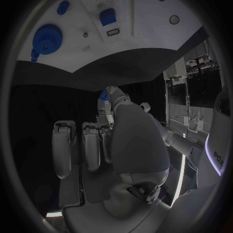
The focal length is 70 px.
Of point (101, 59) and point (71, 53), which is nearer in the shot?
point (71, 53)

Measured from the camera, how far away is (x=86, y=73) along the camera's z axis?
236 mm

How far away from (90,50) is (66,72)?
0.128 meters

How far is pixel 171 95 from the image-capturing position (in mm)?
1082

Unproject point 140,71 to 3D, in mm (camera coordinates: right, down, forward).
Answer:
(132, -188, 296)

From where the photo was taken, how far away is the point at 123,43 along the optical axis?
120 millimetres

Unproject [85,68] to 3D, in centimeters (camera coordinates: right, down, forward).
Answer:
(-10.7, -13.9, 19.9)

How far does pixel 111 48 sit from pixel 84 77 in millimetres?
190

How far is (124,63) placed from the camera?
8.39 inches

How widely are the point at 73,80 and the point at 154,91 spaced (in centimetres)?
133.6

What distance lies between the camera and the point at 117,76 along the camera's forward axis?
0.343 meters

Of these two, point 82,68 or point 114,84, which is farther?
point 114,84

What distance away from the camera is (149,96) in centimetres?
115.0

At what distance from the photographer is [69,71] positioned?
18.2 cm

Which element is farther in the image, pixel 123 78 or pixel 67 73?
pixel 123 78

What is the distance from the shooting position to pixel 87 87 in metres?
0.418

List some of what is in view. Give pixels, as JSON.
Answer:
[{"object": "blue gear", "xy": [43, 37]}]

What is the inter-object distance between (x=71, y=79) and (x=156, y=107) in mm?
1337
